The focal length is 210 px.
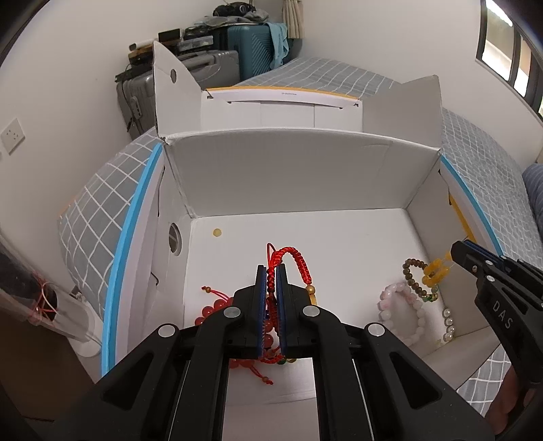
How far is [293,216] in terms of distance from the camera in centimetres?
26.6

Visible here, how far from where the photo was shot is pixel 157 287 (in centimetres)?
14.3

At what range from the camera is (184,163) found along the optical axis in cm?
18.9

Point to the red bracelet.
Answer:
(302, 269)

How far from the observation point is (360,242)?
24.8cm

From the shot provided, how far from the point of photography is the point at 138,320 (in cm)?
10.3

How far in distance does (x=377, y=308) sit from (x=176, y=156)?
0.871 ft

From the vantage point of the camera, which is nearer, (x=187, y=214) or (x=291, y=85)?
(x=187, y=214)

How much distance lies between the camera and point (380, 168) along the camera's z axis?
0.720ft

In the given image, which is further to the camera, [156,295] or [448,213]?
[448,213]

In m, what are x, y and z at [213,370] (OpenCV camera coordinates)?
(-0.016, 0.041, 0.046)

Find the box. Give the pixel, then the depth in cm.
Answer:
(288, 169), 21.3 cm

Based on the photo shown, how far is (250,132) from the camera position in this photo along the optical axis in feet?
0.57

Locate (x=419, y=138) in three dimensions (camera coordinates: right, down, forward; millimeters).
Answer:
(225, -127, 235)

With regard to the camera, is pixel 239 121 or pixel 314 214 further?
pixel 239 121

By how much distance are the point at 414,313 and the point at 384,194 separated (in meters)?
0.16

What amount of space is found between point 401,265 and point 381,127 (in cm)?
26.3

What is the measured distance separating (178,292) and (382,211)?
11.47 inches

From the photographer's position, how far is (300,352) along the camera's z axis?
6.3cm
